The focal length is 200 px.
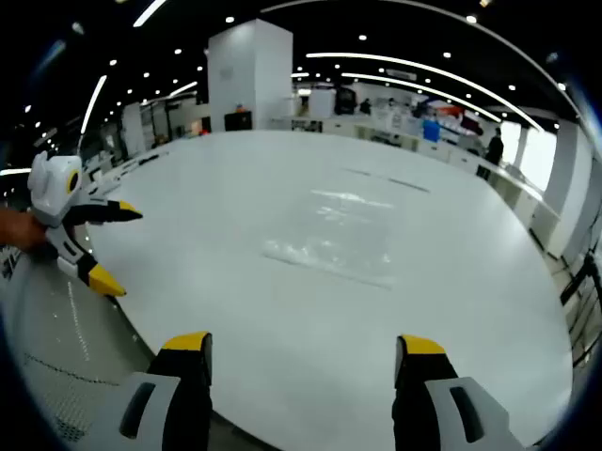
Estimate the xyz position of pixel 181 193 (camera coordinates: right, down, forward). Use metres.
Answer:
(-0.295, -0.114, 0.413)

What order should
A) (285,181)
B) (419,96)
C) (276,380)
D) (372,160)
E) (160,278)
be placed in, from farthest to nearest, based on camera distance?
(419,96)
(372,160)
(285,181)
(160,278)
(276,380)

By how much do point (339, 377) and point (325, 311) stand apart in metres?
0.070

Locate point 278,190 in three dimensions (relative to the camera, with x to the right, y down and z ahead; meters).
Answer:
(-0.048, -0.104, 0.408)

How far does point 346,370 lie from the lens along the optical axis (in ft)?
0.468

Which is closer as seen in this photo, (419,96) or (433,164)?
(433,164)

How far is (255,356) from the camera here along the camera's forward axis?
0.499 feet

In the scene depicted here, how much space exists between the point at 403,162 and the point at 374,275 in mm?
647

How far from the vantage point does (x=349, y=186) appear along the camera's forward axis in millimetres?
434

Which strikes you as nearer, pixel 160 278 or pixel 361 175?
pixel 160 278

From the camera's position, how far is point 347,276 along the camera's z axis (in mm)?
230

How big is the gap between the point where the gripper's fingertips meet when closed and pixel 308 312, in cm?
6.7

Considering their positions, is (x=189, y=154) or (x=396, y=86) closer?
(x=189, y=154)

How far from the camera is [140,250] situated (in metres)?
0.252

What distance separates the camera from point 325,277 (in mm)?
228

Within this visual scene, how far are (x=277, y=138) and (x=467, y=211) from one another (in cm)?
88.2

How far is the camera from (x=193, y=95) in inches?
132.54

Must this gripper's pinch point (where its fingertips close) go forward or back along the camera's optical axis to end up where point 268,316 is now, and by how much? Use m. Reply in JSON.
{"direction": "forward", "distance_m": 0.059}

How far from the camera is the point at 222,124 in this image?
228.1cm

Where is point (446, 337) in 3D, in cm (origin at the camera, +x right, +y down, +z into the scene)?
(15.7, 10.7, 15.5)

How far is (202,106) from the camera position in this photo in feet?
10.996

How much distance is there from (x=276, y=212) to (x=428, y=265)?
10.18 inches

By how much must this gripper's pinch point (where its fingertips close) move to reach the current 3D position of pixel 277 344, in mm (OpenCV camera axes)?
(-33, 40, 36)

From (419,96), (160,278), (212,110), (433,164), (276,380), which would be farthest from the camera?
(419,96)

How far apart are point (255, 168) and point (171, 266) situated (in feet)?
1.245

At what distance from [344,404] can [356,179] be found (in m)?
0.463

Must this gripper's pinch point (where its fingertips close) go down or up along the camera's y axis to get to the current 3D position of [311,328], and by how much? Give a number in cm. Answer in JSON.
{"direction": "down", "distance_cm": 3.0}
